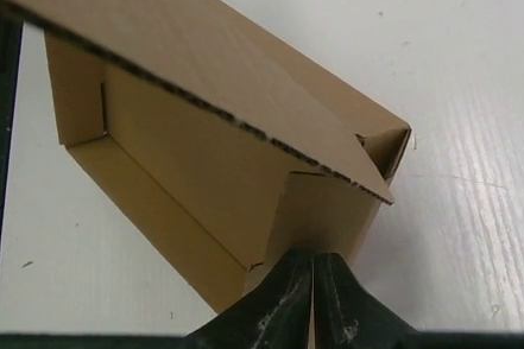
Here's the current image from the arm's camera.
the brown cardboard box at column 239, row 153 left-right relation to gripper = left
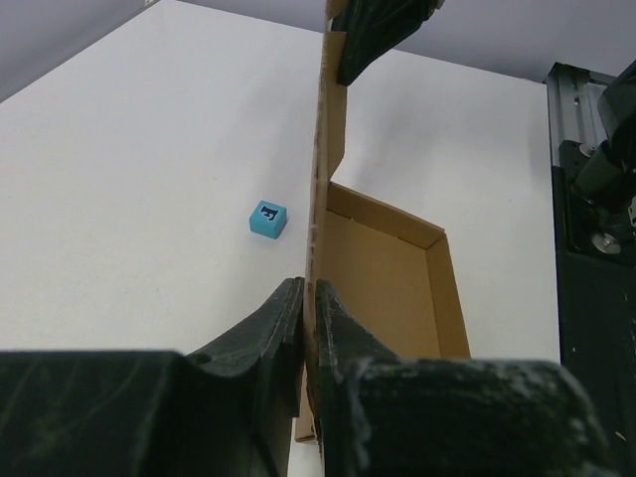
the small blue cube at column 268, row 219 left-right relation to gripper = left
